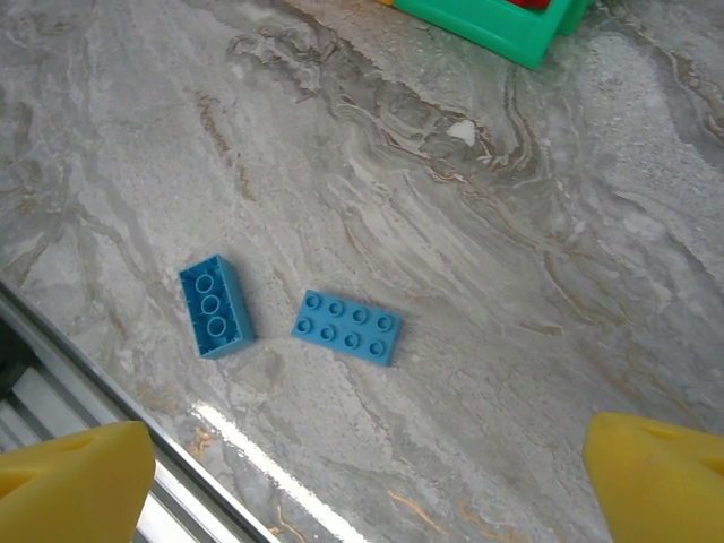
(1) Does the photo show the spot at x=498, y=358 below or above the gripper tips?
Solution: Above.
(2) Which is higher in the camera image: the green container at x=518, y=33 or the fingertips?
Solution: The green container at x=518, y=33.
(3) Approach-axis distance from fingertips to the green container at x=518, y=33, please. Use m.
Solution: 0.257 meters.
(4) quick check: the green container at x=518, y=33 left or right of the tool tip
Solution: Right.
